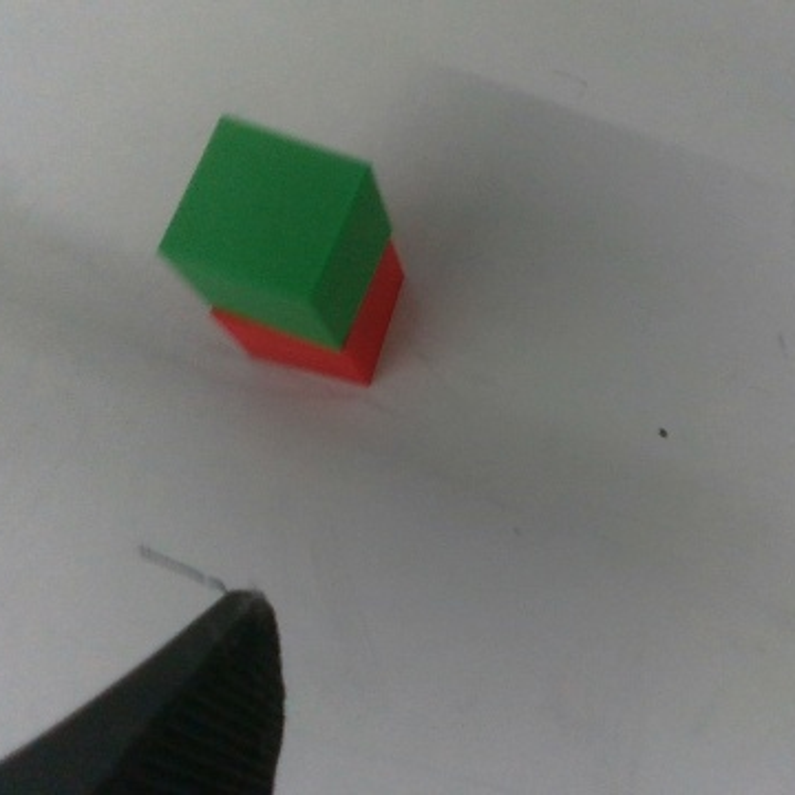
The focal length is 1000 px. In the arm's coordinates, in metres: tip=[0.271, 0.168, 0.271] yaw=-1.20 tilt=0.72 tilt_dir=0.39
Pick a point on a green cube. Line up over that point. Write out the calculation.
Green cube: pixel (281, 228)
Where the gripper would land: (527, 750)
Gap right in the image ≈ -0.074 m
Gap up in the image ≈ 0.144 m
Image right, in the arm's axes = (cos(yaw), sin(yaw)) = (cos(-1.20), sin(-1.20)) = (0.362, -0.932)
Image up, in the arm's axes = (-sin(yaw), cos(yaw)) = (0.932, 0.362)
Move = gap right × image right + gap up × image up = -0.074 × (0.362, -0.932) + 0.144 × (0.932, 0.362) = (0.107, 0.121) m
Target = tip + move = (0.271, 0.168) + (0.107, 0.121) = (0.378, 0.289) m
Distance to move = √(0.107² + 0.121²) = 0.162 m
Lined up already (within 0.02 m)? 0.162 ≥ 0.02, so no
